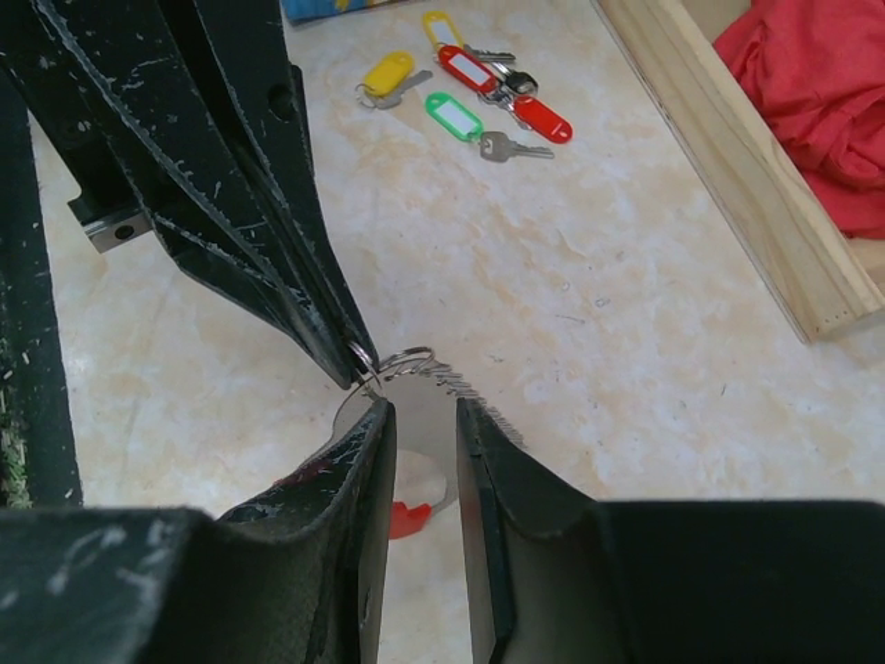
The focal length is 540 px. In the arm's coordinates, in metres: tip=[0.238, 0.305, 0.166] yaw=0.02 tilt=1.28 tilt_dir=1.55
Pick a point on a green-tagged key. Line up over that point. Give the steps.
Green-tagged key: pixel (440, 104)
Going straight down, the gripper lands at: (393, 485)
Error right in the image ≈ 0.023 m
Error up in the image ≈ 0.262 m
Image right, in the arm's axes = (cos(yaw), sin(yaw)) = (cos(0.02), sin(0.02)) = (1.000, 0.020)
Image up, in the arm's axes = (-sin(yaw), cos(yaw)) = (-0.020, 1.000)
Move = error right · image right + error up · image up = 0.023 · (1.000, 0.020) + 0.262 · (-0.020, 1.000) = (0.018, 0.262) m
New position = tip + move = (0.238, 0.305) + (0.018, 0.262) = (0.256, 0.567) m
Distance to move = √(0.018² + 0.262²) = 0.263 m
Lined up to begin with (within 0.02 m)? 0.263 ≥ 0.02, so no
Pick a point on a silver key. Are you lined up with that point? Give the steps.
Silver key: pixel (495, 145)
Going straight down, the gripper lands at: (393, 485)
Error right in the image ≈ 0.063 m
Error up in the image ≈ 0.230 m
Image right, in the arm's axes = (cos(yaw), sin(yaw)) = (cos(0.02), sin(0.02)) = (1.000, 0.020)
Image up, in the arm's axes = (-sin(yaw), cos(yaw)) = (-0.020, 1.000)
Move = error right · image right + error up · image up = 0.063 · (1.000, 0.020) + 0.230 · (-0.020, 1.000) = (0.058, 0.231) m
New position = tip + move = (0.238, 0.305) + (0.058, 0.231) = (0.296, 0.536) m
Distance to move = √(0.058² + 0.231²) = 0.238 m
Lined up (within 0.02 m)? 0.238 ≥ 0.02, so no
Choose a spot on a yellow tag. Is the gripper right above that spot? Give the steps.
Yellow tag: pixel (397, 62)
Going straight down, the gripper lands at: (393, 485)
Error right in the image ≈ -0.009 m
Error up in the image ≈ 0.294 m
Image right, in the arm's axes = (cos(yaw), sin(yaw)) = (cos(0.02), sin(0.02)) = (1.000, 0.020)
Image up, in the arm's axes = (-sin(yaw), cos(yaw)) = (-0.020, 1.000)
Move = error right · image right + error up · image up = -0.009 · (1.000, 0.020) + 0.294 · (-0.020, 1.000) = (-0.015, 0.294) m
New position = tip + move = (0.238, 0.305) + (-0.015, 0.294) = (0.223, 0.599) m
Distance to move = √((-0.015)² + 0.294²) = 0.294 m
Lined up (within 0.02 m)? 0.294 ≥ 0.02, so no
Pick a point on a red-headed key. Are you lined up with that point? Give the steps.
Red-headed key: pixel (459, 62)
Going straight down, the gripper lands at: (393, 485)
Error right in the image ≈ 0.036 m
Error up in the image ≈ 0.297 m
Image right, in the arm's axes = (cos(yaw), sin(yaw)) = (cos(0.02), sin(0.02)) = (1.000, 0.020)
Image up, in the arm's axes = (-sin(yaw), cos(yaw)) = (-0.020, 1.000)
Move = error right · image right + error up · image up = 0.036 · (1.000, 0.020) + 0.297 · (-0.020, 1.000) = (0.030, 0.298) m
New position = tip + move = (0.238, 0.305) + (0.030, 0.298) = (0.268, 0.603) m
Distance to move = √(0.030² + 0.298²) = 0.300 m
Lined up (within 0.02 m)? 0.300 ≥ 0.02, so no
